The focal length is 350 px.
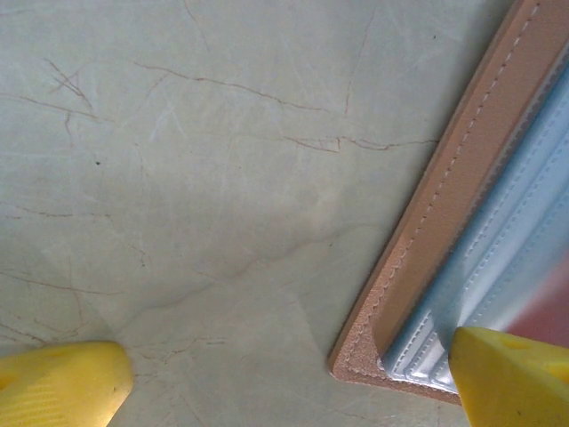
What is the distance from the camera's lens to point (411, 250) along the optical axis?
0.088 m

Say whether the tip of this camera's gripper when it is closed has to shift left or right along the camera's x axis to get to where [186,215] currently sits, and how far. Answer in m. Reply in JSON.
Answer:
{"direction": "left", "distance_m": 0.022}

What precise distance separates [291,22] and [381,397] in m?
0.103

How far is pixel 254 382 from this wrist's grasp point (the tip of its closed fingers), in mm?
14

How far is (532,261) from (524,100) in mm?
39

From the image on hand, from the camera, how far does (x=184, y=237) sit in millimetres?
80

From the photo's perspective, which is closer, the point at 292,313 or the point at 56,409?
the point at 56,409

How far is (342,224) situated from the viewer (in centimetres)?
8.4

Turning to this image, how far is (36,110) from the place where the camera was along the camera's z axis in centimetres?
6.7

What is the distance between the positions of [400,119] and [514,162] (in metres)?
0.030

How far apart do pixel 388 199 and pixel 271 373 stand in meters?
0.056

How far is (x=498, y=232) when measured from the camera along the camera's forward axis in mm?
86

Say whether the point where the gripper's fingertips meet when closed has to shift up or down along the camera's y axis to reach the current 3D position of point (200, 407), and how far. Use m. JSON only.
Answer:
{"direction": "down", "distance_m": 0.018}

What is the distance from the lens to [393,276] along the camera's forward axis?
3.53 inches

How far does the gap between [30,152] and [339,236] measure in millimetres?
68

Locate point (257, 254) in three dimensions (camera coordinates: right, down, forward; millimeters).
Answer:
(-5, 10, 83)

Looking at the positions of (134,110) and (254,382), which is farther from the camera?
(254,382)

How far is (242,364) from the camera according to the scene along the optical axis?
0.305 feet

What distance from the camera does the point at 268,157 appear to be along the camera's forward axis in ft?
0.250

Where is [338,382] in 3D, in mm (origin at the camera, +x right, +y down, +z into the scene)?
(17, 48, 99)

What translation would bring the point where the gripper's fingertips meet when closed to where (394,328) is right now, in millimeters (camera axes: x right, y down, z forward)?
(30, -4, 1)

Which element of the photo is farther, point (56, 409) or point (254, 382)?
point (254, 382)

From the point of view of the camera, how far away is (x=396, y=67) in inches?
2.89

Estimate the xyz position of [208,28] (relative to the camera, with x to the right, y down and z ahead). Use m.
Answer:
(-0.014, -0.036, 0.067)
